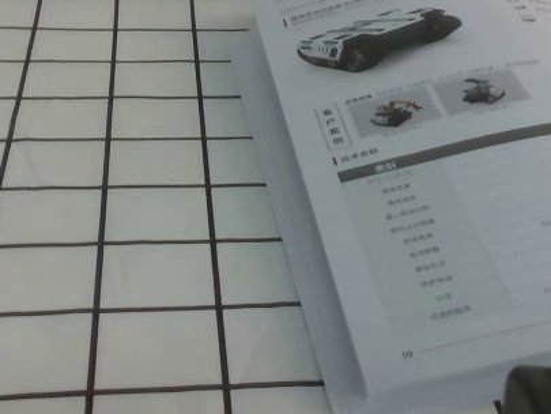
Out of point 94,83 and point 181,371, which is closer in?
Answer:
Point 181,371
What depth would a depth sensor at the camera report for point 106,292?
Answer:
Approx. 340 millimetres
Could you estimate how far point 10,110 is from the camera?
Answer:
Approx. 438 millimetres
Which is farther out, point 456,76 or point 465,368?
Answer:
Point 456,76
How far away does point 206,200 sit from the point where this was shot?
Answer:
Approx. 391 millimetres
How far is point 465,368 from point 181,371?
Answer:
Approx. 104 millimetres
